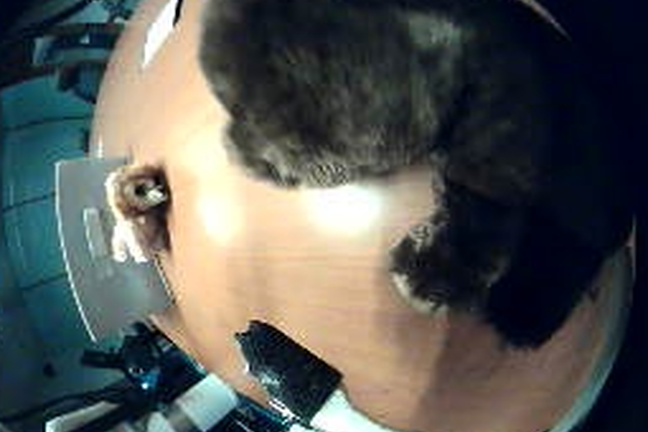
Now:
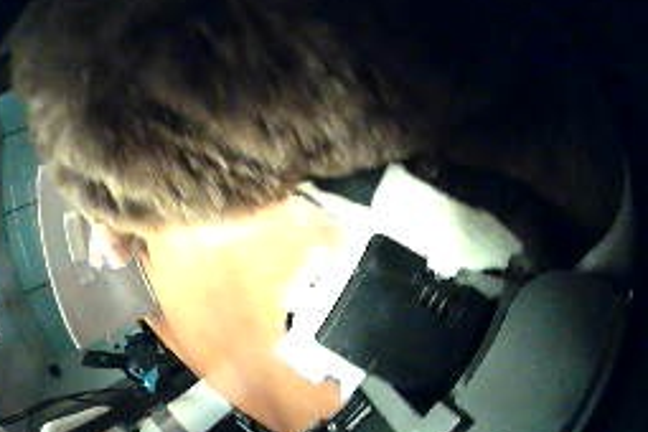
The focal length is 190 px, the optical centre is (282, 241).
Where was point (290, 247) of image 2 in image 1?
[320, 239]
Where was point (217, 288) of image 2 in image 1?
[249, 276]
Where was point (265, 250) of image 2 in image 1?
[299, 242]
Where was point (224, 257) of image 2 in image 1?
[261, 250]
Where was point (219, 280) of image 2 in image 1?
[253, 269]
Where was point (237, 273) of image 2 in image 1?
[272, 261]
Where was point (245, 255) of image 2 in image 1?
[281, 247]
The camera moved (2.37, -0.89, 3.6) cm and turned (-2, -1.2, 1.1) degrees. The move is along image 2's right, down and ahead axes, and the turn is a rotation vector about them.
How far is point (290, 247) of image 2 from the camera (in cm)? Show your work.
Match in image 1: (320, 239)
Lens distortion: small
Corrected for the turn = (320, 239) rotated by (2, 1.2, -1.1) degrees = (324, 232)
Disparity in x = 324 - 290 = 34 px
Pixels from centre = 324 - 282 = 42 px
Depth = (focal length · move right - pixels from centre · move ahead) / disparity = (190 · 2.37 - 42 · 3.6) / 34 = (450.3 - 151.2) / 34 = 299.1 / 34 = 8.8 cm
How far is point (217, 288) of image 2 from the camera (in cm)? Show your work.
Match in image 1: (249, 276)
Lens distortion: small
Corrected for the turn = (249, 276) rotated by (2, 1.2, -1.1) degrees = (254, 270)
Disparity in x = 254 - 217 = 37 px
Pixels from centre = 254 - 282 = -28 px
Depth = (focal length · move right - pixels from centre · move ahead) / disparity = (190 · 2.37 - (-28) · 3.6) / 37 = (450.3 - (-100.8)) / 37 = 551.1 / 37 = 14.9 cm
